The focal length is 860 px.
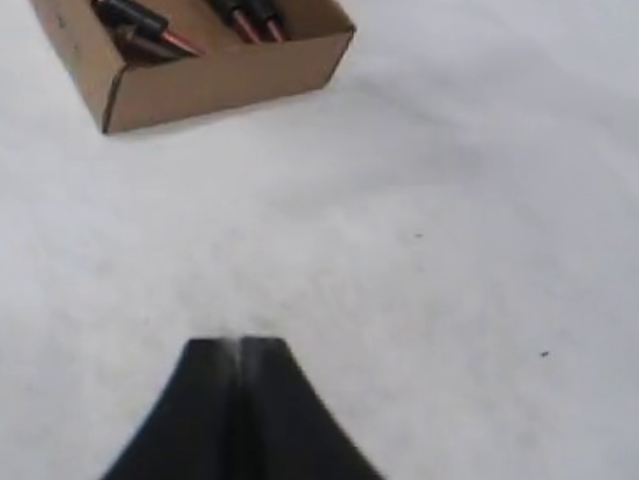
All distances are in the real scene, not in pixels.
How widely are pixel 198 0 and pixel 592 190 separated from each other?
0.28 meters

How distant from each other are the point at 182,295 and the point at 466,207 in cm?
18.7

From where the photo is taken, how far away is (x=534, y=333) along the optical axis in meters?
0.47

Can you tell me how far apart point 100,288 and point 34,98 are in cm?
12.4

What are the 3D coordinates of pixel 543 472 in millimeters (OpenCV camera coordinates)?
(101, 105, 422)

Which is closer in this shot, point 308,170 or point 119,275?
point 119,275

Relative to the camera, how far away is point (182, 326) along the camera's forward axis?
400mm

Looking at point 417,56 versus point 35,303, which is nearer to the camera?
point 35,303

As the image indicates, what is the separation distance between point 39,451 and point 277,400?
0.903 feet

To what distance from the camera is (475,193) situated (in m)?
0.52

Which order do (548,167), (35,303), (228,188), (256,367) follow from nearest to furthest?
(256,367)
(35,303)
(228,188)
(548,167)

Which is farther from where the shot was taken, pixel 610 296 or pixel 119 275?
pixel 610 296

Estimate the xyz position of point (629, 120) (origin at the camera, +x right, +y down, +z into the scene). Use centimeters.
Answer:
(21.2, -8.4, 62.0)

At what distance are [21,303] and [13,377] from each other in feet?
0.12

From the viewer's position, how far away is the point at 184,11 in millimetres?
530

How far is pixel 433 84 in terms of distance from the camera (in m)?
0.57

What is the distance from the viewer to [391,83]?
0.56 meters

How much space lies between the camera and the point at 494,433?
0.43 metres

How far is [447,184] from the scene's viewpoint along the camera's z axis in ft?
1.70

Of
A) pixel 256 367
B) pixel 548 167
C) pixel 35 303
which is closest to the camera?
pixel 256 367

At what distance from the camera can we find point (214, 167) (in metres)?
0.47

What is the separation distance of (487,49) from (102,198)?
1.042 feet

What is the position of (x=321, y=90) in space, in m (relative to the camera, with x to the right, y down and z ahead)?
(0.001, -0.093, 0.533)
